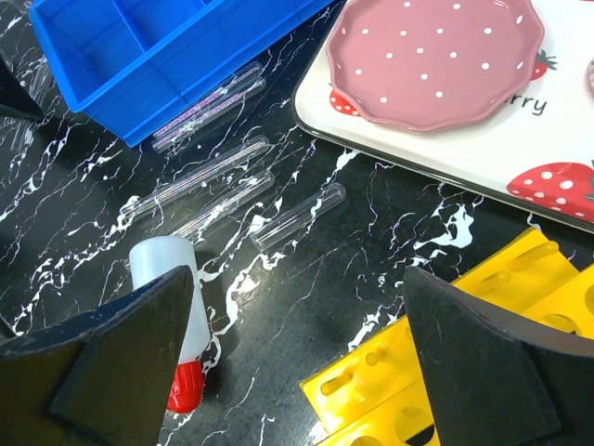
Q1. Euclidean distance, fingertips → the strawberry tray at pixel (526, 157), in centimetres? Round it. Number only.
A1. 27

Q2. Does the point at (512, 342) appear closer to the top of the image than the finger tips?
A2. no

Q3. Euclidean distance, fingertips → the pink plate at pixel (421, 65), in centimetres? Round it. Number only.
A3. 30

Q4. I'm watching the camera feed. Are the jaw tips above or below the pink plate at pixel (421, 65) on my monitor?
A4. below

